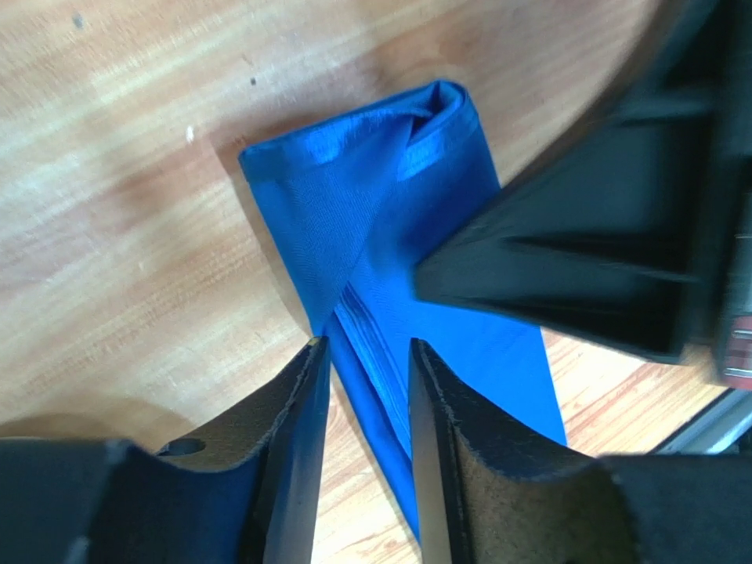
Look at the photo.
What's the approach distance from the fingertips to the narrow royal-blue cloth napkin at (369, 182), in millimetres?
40 millimetres ahead.
